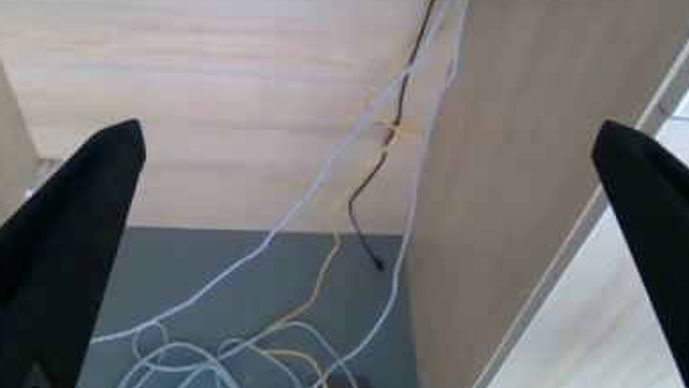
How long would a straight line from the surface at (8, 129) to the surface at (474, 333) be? About 85.1 centimetres.
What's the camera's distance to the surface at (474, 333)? About 87.3 centimetres.
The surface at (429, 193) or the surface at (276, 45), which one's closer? The surface at (276, 45).
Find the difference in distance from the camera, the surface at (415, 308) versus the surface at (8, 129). About 20.6 centimetres.
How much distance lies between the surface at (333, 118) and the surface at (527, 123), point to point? About 48.0 centimetres.
